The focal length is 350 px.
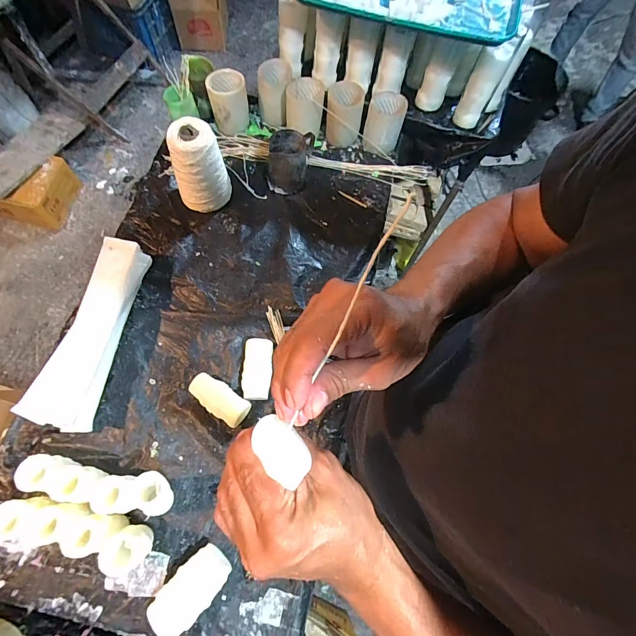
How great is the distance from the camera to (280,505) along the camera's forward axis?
221 millimetres

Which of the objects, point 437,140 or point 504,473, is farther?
point 437,140

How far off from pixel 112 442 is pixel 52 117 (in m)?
1.951

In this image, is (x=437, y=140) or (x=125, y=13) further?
(x=125, y=13)

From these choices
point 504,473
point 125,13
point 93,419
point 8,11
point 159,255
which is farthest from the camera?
point 125,13

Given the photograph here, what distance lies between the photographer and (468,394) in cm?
27.0

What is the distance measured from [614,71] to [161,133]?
2286mm

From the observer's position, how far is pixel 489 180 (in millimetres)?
1862

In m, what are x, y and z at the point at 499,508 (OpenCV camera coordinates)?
(0.112, 0.118, 0.222)

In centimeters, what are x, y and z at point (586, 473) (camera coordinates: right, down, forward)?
(13.8, 8.0, 18.6)

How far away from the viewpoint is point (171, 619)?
0.540 m

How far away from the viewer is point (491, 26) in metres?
0.700

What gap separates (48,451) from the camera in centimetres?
63.6

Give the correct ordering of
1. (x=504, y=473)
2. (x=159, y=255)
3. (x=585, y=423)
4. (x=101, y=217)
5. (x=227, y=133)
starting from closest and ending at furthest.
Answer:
(x=585, y=423) → (x=504, y=473) → (x=159, y=255) → (x=227, y=133) → (x=101, y=217)

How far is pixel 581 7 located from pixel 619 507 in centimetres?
227.2

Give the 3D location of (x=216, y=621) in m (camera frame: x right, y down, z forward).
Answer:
(-0.168, 0.498, 0.566)

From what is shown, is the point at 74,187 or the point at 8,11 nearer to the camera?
the point at 8,11

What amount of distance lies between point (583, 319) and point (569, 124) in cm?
238.6

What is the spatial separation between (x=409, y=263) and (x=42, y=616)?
151.9 centimetres

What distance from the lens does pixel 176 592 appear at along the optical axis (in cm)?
56.2

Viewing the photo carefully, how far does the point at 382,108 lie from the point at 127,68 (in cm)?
187.2

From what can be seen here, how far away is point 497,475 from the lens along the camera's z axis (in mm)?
229

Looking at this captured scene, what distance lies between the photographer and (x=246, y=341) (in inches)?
27.91
